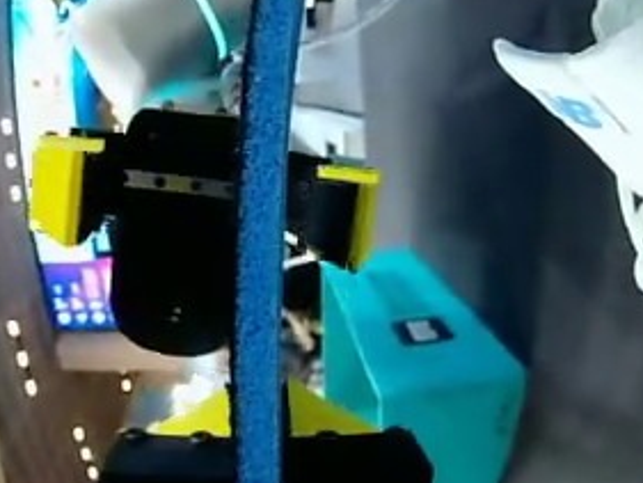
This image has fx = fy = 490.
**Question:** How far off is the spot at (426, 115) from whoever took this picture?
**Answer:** 61.0 centimetres

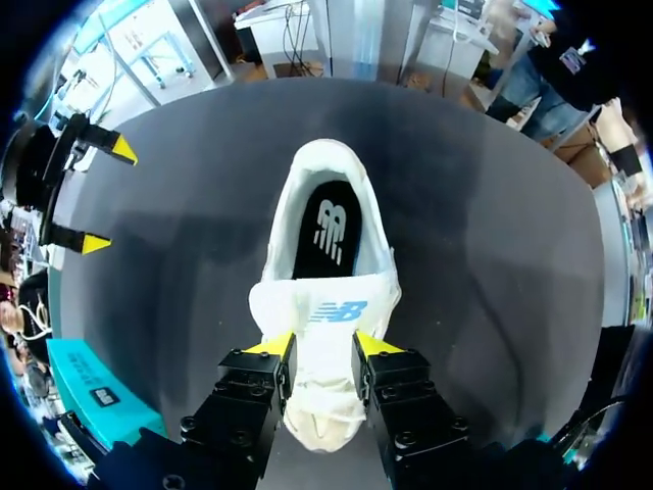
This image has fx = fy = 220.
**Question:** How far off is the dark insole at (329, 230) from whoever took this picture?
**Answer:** 19.5 centimetres

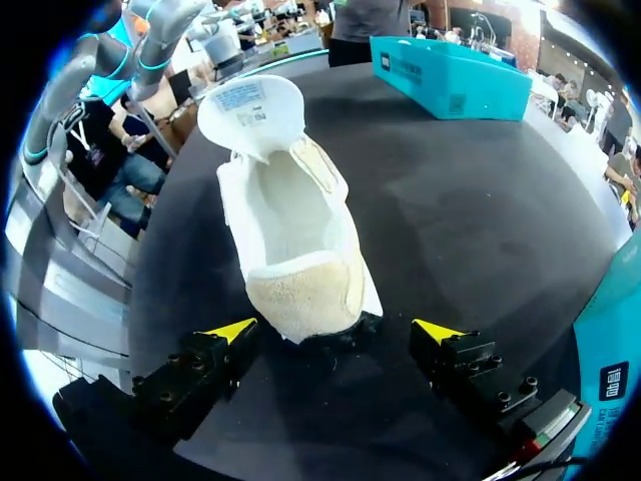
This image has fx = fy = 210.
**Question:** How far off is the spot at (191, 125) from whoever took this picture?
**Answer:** 127.5 centimetres

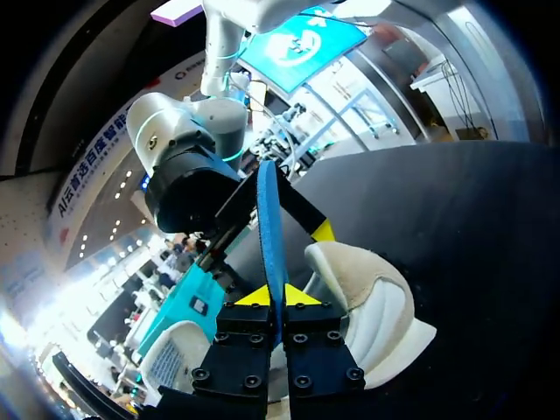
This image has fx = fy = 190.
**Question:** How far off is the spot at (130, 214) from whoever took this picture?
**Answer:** 497.2 centimetres

